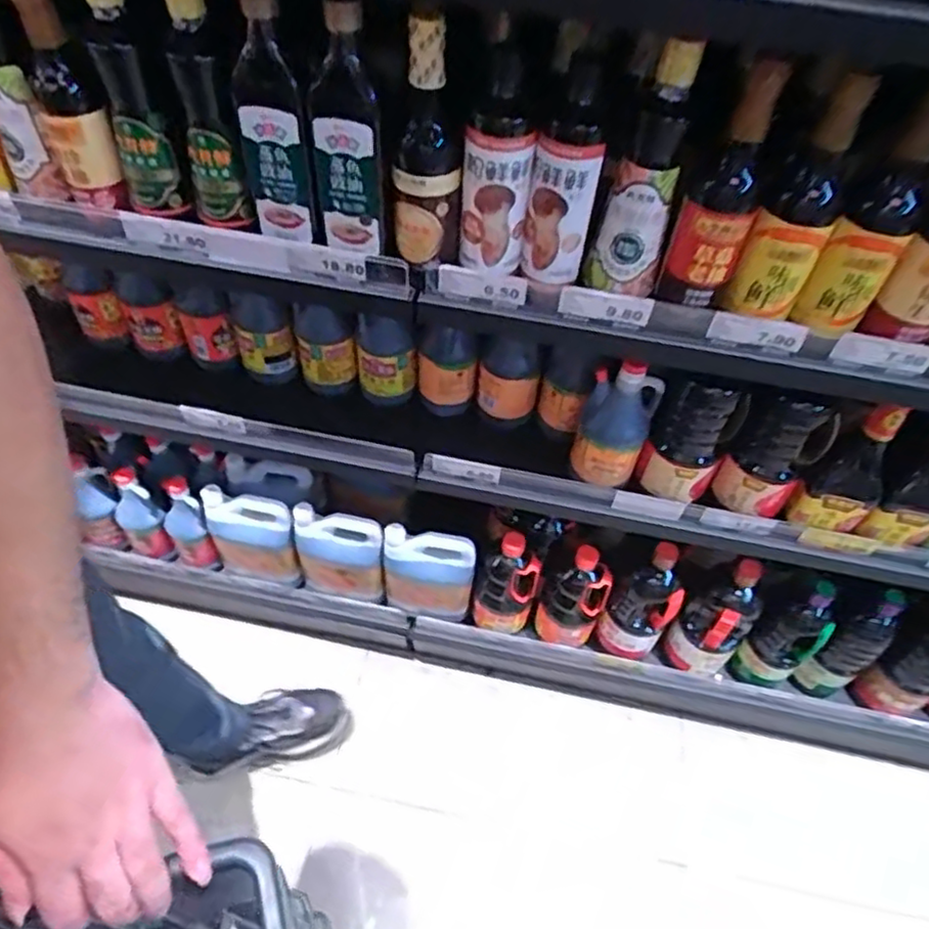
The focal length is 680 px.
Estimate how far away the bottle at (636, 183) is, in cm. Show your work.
Opposite edges: (672, 37), (612, 293)
Actual size ≈ 23.4 cm
Size in pixels = √((672 − 612)² + (293 − 37)²) = 263 px
Depth = focal length × actual size / size in pixels = 680 × 23.4 / 263 = 60.5 cm
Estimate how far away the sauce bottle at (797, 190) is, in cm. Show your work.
Opposite edges: (869, 74), (747, 317)
Actual size ≈ 23.9 cm
Size in pixels = √((869 − 747)² + (317 − 74)²) = 272 px
Depth = focal length × actual size / size in pixels = 680 × 23.9 / 272 = 59.7 cm
